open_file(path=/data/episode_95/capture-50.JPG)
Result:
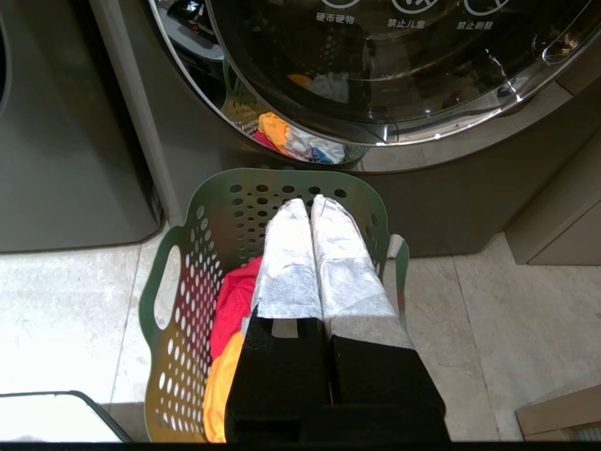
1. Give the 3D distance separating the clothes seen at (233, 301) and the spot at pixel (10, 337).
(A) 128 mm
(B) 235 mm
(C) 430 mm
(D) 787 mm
C
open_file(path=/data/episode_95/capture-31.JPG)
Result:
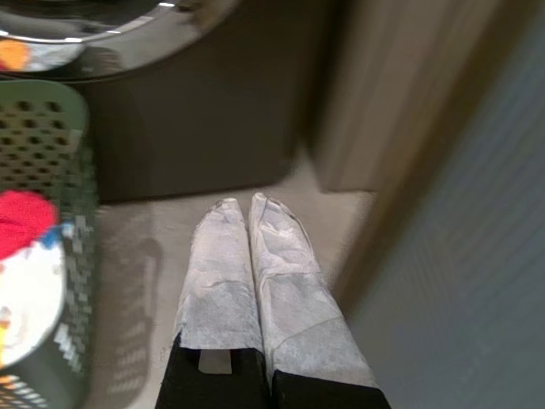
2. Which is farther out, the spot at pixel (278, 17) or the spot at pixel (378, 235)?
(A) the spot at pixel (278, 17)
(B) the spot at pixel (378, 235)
A
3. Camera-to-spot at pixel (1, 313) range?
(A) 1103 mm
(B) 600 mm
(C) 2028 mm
B
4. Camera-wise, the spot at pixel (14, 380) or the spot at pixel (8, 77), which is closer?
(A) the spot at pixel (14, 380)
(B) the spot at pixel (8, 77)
A
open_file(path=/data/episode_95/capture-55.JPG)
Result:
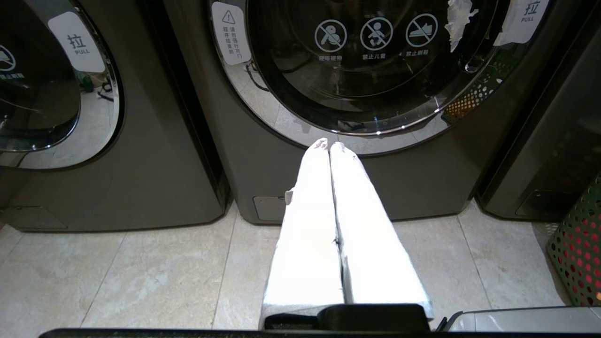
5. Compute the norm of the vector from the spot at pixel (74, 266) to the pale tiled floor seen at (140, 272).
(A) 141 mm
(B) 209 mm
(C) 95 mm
B
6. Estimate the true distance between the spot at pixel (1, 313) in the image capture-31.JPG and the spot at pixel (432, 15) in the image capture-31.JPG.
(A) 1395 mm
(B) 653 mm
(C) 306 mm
B
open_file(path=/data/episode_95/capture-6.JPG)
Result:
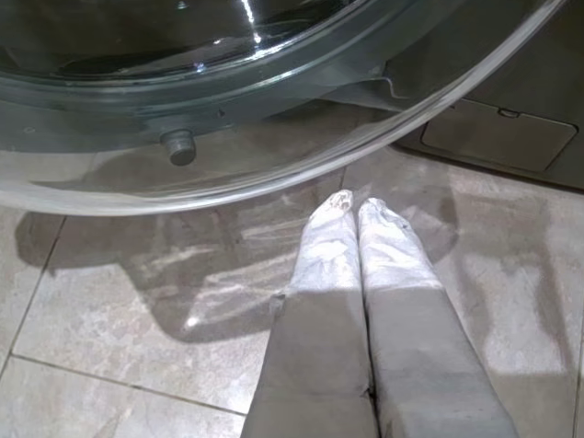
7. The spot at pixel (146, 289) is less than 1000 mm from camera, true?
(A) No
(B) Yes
B
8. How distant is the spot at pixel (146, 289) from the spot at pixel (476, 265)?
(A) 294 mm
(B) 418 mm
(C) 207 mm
B
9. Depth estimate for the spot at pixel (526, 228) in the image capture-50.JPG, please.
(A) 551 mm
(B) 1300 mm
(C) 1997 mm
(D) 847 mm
D
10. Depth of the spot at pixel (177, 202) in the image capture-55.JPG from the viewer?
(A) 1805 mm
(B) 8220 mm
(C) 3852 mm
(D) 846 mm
D
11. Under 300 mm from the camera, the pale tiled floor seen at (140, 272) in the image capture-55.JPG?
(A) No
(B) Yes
A
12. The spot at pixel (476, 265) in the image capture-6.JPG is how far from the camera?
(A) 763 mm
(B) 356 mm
A
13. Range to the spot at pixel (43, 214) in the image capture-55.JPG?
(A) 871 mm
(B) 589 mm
A
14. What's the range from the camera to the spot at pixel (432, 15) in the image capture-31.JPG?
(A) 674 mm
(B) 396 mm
A
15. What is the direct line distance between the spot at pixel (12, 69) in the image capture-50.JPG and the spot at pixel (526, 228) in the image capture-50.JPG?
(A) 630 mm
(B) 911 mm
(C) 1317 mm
B
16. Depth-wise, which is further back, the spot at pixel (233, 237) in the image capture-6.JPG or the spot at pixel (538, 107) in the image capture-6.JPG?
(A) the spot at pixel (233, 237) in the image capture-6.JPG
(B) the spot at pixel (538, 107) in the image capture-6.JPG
A
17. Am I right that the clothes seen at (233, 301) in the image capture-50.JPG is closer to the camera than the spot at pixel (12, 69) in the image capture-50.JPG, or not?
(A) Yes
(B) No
B
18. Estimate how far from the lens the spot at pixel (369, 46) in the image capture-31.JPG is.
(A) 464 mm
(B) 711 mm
B
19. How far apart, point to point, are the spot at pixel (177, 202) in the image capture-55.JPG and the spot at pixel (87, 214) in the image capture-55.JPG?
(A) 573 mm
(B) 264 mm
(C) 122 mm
B
